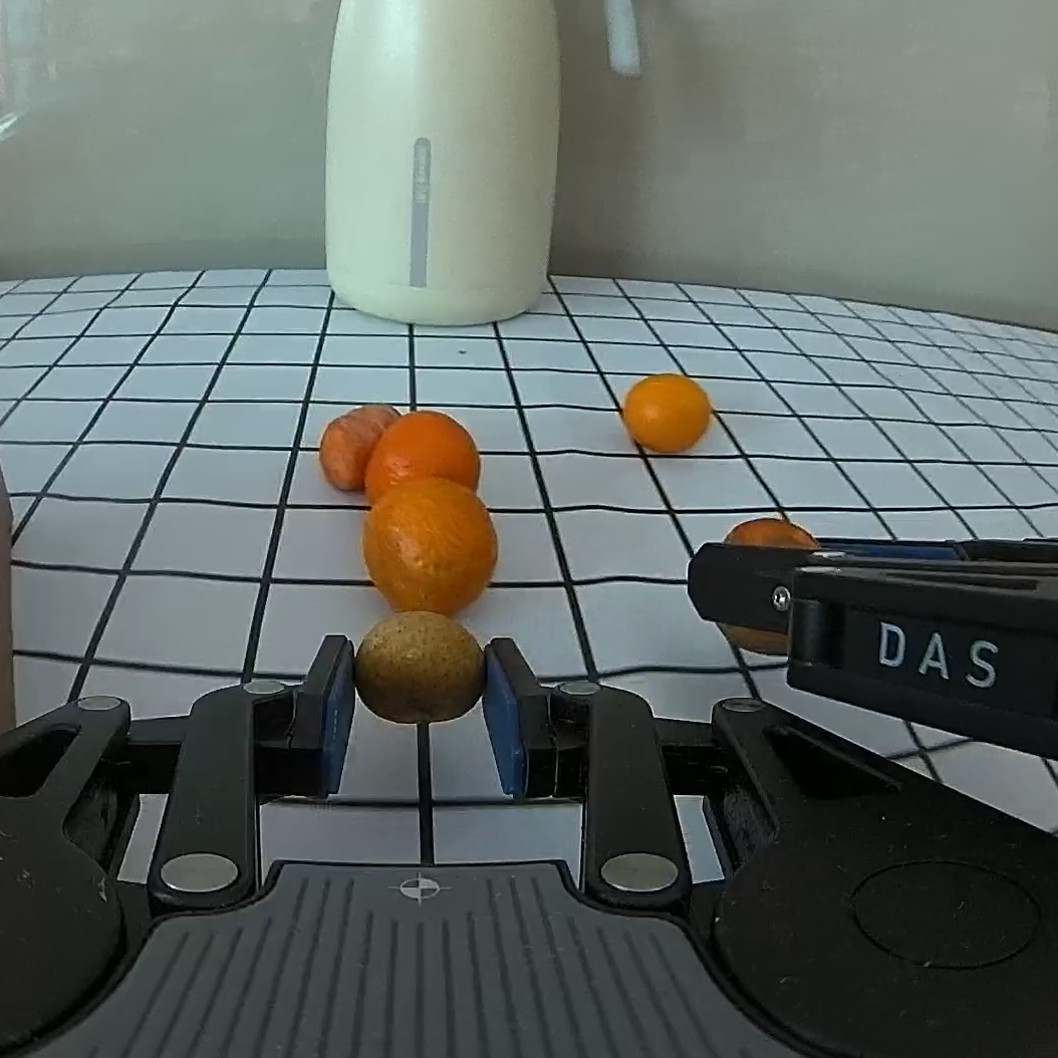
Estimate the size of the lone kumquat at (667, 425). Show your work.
Actual size ≈ 3.3 cm
Endpoints: (667, 373), (667, 455)
Size in the image = 455 − 373 = 82 px
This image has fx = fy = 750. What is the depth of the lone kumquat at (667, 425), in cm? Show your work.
Depth = focal length × actual size ÷ size in the image = 750 × 3.3 ÷ 82 = 30.2 cm
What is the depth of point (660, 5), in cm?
42.8
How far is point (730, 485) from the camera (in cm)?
28.3
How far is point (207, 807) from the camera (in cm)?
7.1
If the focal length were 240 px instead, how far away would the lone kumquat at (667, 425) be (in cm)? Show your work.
Depth = focal length × actual size ÷ size in the image = 240 × 3.3 ÷ 82 = 9.7 cm
